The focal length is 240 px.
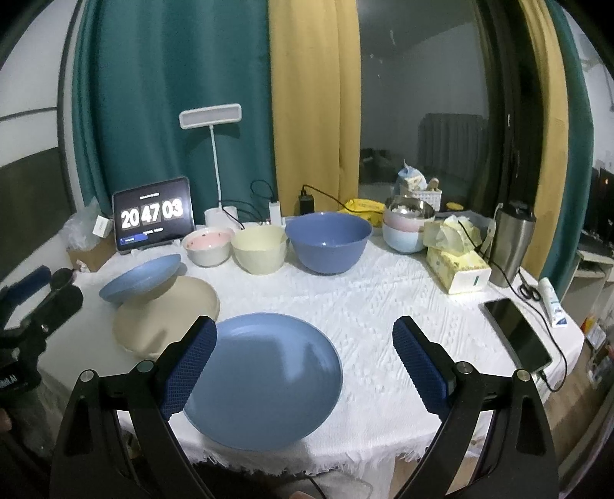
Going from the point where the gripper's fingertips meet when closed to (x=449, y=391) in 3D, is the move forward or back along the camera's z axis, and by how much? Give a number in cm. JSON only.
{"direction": "back", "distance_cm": 7.2}

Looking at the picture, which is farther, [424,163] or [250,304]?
[424,163]

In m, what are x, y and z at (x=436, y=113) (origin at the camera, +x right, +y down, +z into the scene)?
(0.574, -0.594, 0.777)

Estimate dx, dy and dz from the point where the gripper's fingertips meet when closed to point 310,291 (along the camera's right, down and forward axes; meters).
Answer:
(0.010, 0.035, 0.278)

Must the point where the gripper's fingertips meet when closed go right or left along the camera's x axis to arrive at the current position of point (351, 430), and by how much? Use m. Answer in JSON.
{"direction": "right", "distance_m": 0.048}

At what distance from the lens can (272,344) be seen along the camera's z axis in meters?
0.295

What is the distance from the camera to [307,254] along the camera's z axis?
1.334ft

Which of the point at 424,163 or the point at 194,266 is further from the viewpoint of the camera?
the point at 424,163

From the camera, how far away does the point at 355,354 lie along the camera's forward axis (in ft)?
0.924

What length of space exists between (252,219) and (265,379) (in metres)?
0.520

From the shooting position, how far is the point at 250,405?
0.216 meters

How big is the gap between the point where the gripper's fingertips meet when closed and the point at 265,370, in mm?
177

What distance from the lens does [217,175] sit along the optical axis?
0.571 metres

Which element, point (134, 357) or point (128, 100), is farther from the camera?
point (128, 100)

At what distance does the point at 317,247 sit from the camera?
1.241ft

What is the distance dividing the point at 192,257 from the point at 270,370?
310 mm

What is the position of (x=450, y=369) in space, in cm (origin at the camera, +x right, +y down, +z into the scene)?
(5.2, 4.2, 6.4)

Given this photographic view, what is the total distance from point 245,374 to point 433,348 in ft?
0.792

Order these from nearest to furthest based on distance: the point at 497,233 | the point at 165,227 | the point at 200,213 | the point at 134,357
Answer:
the point at 134,357 → the point at 497,233 → the point at 165,227 → the point at 200,213

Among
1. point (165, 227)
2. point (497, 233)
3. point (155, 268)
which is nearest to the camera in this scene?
point (497, 233)

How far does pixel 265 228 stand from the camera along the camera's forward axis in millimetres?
509

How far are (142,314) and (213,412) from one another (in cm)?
24.3

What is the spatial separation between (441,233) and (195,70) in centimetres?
72.2

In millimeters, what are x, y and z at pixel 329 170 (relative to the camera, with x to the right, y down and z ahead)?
(69, -213, 605)

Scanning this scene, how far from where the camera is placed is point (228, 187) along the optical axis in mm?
623

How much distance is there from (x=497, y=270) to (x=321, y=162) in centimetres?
49.1

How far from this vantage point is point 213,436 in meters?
0.169
